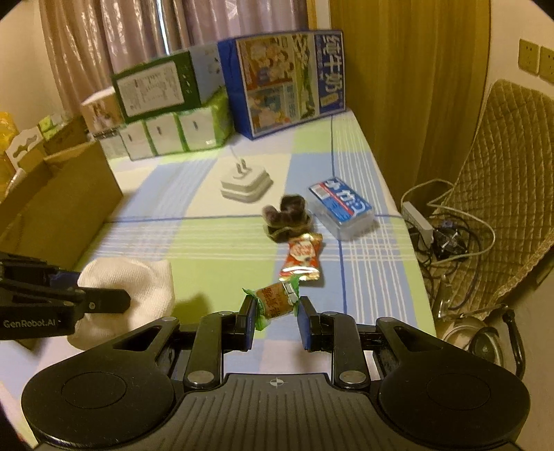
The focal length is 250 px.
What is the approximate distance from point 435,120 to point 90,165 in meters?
0.892

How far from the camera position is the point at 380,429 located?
39 mm

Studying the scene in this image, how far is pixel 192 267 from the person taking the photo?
30.5 centimetres

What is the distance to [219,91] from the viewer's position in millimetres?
537

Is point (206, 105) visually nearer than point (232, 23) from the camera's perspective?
Yes

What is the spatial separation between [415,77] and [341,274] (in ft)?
2.124

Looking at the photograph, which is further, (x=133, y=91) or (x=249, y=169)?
(x=133, y=91)

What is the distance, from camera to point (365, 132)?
68.8 cm

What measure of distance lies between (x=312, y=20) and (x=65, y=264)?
1073mm

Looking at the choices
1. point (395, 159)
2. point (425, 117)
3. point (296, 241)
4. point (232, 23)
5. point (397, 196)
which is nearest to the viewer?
point (296, 241)

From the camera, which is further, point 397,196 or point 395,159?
point 397,196

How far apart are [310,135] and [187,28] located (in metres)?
1.251

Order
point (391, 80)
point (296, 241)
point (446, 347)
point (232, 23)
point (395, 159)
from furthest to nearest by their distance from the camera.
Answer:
point (232, 23) > point (395, 159) > point (391, 80) > point (296, 241) > point (446, 347)

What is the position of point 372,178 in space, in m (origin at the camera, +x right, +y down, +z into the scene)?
(0.156, -0.100, 0.391)

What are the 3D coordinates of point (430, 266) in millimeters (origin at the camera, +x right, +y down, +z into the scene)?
(434, 75, 636)

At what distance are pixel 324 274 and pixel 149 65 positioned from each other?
19.81 inches

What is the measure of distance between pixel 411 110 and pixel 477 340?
639mm

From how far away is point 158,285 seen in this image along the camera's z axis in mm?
202

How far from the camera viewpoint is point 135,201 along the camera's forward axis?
426 mm

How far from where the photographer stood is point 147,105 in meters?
0.452

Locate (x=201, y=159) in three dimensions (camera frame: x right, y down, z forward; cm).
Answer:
(-15.1, -16.4, 49.6)

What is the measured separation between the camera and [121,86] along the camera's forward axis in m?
0.413

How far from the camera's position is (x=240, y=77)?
427 mm
